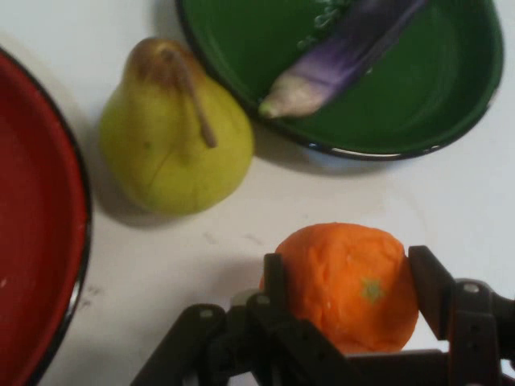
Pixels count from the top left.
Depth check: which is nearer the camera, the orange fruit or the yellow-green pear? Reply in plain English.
It looks like the orange fruit is nearer.

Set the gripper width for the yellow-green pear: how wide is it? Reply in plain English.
Best guess: 7.0 cm.

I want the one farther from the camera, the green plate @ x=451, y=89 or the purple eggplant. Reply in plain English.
The green plate is deeper.

